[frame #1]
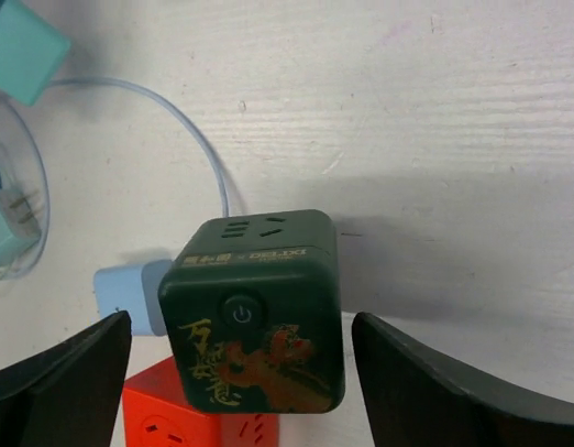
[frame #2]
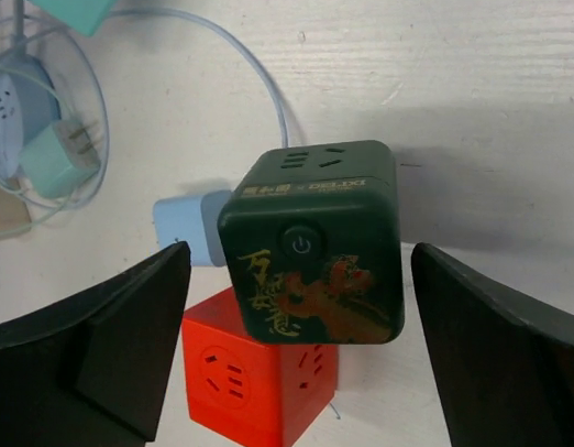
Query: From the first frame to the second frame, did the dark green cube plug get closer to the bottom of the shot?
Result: no
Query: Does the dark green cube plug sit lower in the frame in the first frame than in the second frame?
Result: yes
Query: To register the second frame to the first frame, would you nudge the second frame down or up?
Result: down
